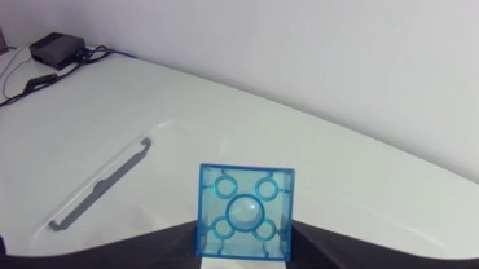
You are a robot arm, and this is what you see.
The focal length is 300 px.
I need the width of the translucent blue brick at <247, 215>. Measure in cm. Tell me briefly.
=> The span of the translucent blue brick at <247, 215> from edge to edge is 3.1 cm.
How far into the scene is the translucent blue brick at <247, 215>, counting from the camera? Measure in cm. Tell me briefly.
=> The distance between the lens and the translucent blue brick at <247, 215> is 9.5 cm.
